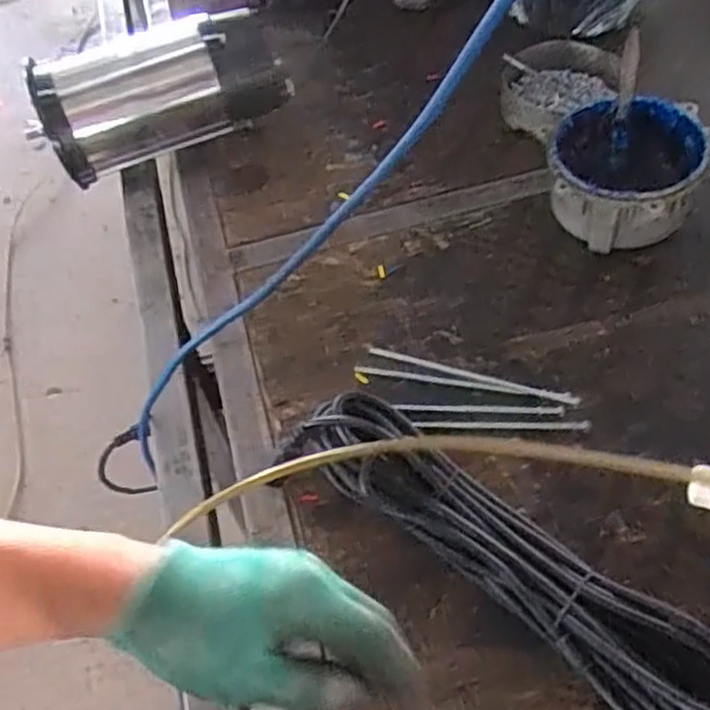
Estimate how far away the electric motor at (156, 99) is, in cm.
82.2
